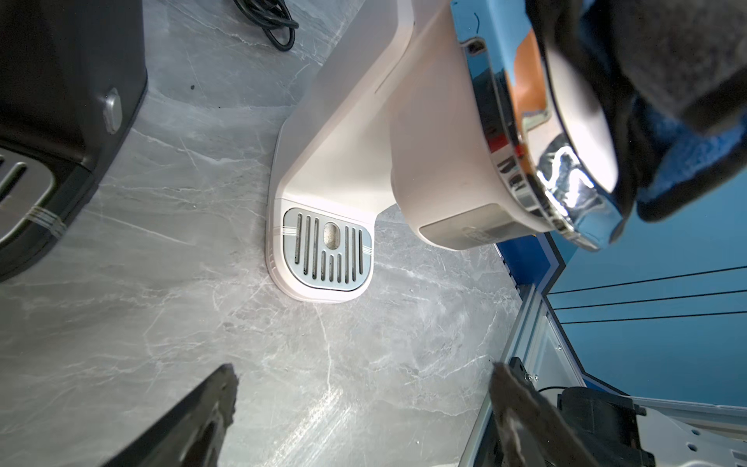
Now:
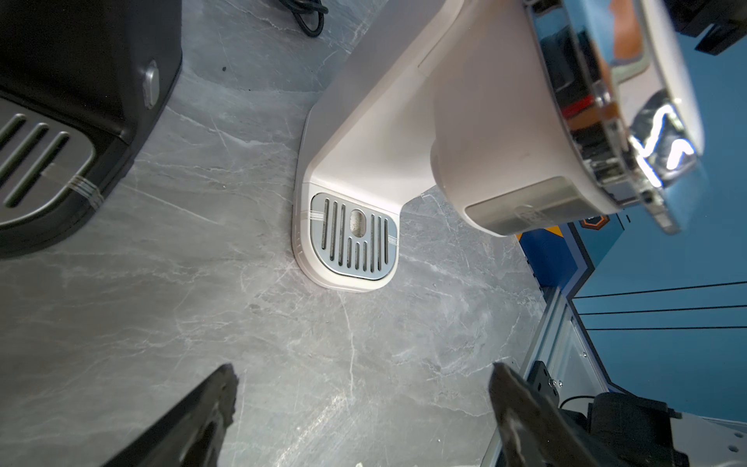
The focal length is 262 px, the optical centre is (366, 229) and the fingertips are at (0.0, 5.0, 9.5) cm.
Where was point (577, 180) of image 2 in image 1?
[508, 206]
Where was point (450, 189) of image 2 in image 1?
[406, 210]
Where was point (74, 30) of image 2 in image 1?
[26, 65]
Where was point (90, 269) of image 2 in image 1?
[54, 298]
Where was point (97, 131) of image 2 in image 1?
[57, 160]
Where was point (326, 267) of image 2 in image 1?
[300, 281]
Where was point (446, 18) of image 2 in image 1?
[396, 50]
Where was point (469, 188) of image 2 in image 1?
[422, 210]
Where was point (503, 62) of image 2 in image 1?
[445, 95]
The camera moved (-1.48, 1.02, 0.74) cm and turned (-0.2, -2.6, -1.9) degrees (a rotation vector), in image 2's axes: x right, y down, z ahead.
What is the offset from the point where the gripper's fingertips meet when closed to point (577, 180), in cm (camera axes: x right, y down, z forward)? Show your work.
Same point in image 1: (508, 206)
Lens distortion: small
With the camera's turn undone = (508, 206) rotated by (0.2, 2.6, 1.9) degrees = (525, 210)
Shift in x = 525 - 577 = -52 px
Pixels from centre = 525 - 366 = 159 px
Depth = (focal length * move right - pixels from centre * move ahead) / shift = (262 * (-1.48) - 159 * 0.74) / (-52) = (-387.76 - 117.66) / (-52) = -505.42 / (-52) = 9.7 cm
Right of the camera = (x - centre x) * depth / focal length = (577 - 366) * 9.7 / 262 = 7.8 cm
Down from the camera = (y - centre y) * depth / focal length = (180 - 229) * 9.7 / 262 = -1.8 cm
Offset = (right, down, depth) - fingertips = (7.8, -1.8, 9.7) - (0.0, 5.0, 9.5) = (7.8, -6.8, 0.2) cm
Would closing now pinch that exact spot? no
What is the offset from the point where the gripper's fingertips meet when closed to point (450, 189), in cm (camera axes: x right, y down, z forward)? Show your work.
Same point in image 1: (406, 210)
Lens distortion: small
With the camera's turn undone = (406, 210) rotated by (0.2, 2.6, 1.9) degrees = (419, 210)
Shift in x = 419 - 450 = -31 px
Pixels from centre = 419 - 366 = 53 px
Depth = (focal length * move right - pixels from centre * move ahead) / shift = (262 * (-1.48) - 53 * 0.74) / (-31) = (-387.76 - 39.22) / (-31) = -426.98 / (-31) = 13.8 cm
Right of the camera = (x - centre x) * depth / focal length = (450 - 366) * 13.8 / 262 = 4.4 cm
Down from the camera = (y - centre y) * depth / focal length = (189 - 229) * 13.8 / 262 = -2.1 cm
Offset = (right, down, depth) - fingertips = (4.4, -2.1, 13.8) - (0.0, 5.0, 9.5) = (4.4, -7.1, 4.3) cm
Would closing now pinch that exact spot? no
